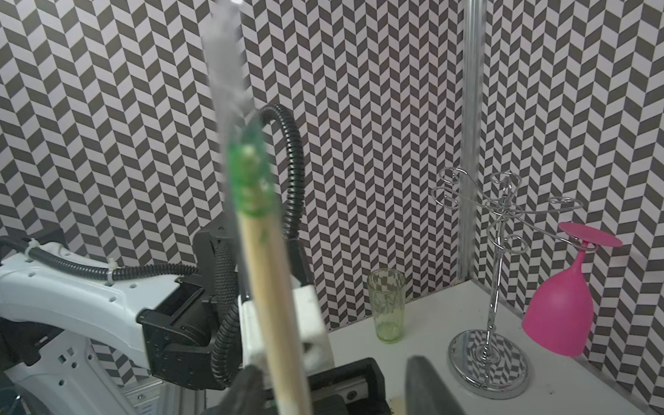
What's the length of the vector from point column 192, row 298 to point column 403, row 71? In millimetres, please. They're about 642 millimetres apart.
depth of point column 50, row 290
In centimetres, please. Approximately 28.4 centimetres.
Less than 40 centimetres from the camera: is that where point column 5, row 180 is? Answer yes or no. no
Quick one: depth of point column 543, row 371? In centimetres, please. Maybe 69.9 centimetres.
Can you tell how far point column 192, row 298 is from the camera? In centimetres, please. The depth is 27.0 centimetres.
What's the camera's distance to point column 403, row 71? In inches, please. 28.8 inches from the camera.
